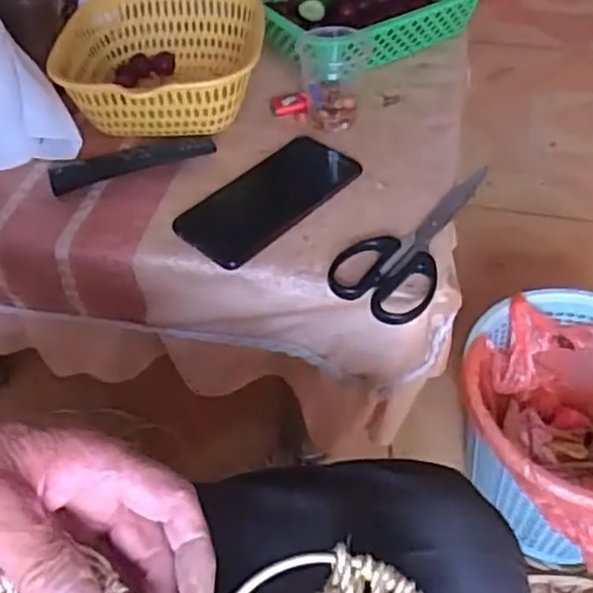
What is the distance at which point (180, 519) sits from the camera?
317 millimetres

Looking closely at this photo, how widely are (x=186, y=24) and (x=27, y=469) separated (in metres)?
0.544

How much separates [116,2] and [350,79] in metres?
0.262

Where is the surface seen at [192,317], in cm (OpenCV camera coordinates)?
(-8.8, 1.4, 57.4)

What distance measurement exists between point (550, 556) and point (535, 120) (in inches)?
32.45

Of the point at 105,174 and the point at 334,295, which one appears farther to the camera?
the point at 105,174

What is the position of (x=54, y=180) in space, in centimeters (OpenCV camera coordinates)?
(-21.0, -10.2, 56.8)

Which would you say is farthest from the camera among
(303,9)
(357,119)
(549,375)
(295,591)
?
(549,375)

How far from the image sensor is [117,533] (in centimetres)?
32.1

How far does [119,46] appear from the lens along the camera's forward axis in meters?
0.695

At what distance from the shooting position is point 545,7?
159.6cm

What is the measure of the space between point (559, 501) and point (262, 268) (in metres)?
0.358

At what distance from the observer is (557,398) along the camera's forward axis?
0.857 m

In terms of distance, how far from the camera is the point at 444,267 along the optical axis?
1.755 ft

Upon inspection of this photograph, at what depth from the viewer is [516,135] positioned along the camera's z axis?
1273mm

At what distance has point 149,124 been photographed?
59.9 cm

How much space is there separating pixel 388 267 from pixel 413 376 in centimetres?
12.0

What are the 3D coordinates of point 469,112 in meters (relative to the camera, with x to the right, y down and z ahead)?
(0.341, -0.371, 1.311)

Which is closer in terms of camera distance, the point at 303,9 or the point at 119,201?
the point at 119,201

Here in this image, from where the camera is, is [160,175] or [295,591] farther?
[160,175]

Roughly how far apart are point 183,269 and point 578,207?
872mm

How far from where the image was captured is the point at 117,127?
60.7 centimetres

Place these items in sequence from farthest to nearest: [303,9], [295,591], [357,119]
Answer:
[303,9] → [357,119] → [295,591]
